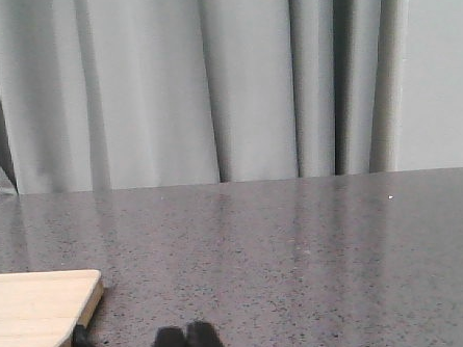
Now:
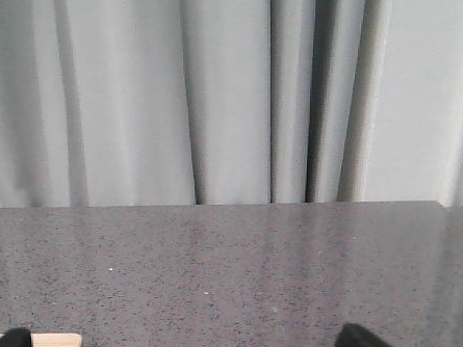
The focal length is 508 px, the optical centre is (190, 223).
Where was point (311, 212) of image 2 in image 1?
[342, 181]
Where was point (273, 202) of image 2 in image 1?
[300, 177]
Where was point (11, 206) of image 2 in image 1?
[34, 192]
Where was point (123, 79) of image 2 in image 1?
[141, 55]
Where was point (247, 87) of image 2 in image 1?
[267, 55]
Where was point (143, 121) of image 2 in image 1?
[163, 96]
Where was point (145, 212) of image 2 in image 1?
[168, 190]
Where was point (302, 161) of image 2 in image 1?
[329, 131]
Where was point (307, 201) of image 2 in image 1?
[337, 173]
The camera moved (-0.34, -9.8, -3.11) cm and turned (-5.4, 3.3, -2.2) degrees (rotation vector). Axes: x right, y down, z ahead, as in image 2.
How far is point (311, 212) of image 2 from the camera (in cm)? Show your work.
Same point in image 1: (342, 181)
Lens distortion: small
Without the rotation = (342, 181) rotated by (5.4, -3.3, 2.2) degrees = (315, 139)
Parallax in y = 139 - 212 = -73 px
Pixels from centre = 139 - 223 = -84 px
Depth = (focal length * move down - pixels from centre * move ahead) / parallax = (508 * (-9.8) - (-84) * (-3.11)) / (-73) = (-4978.4 - 261.24) / (-73) = -5239.64 / (-73) = 71.8 cm
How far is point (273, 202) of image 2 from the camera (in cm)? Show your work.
Same point in image 1: (300, 177)
Lens distortion: small
Without the rotation = (300, 177) rotated by (5.4, -3.3, 2.2) degrees = (273, 133)
Parallax in y = 133 - 202 = -69 px
Pixels from centre = 133 - 223 = -90 px
Depth = (focal length * move down - pixels from centre * move ahead) / parallax = (508 * (-9.8) - (-90) * (-3.11)) / (-69) = (-4978.4 - 279.9) / (-69) = -5258.3 / (-69) = 76.2 cm
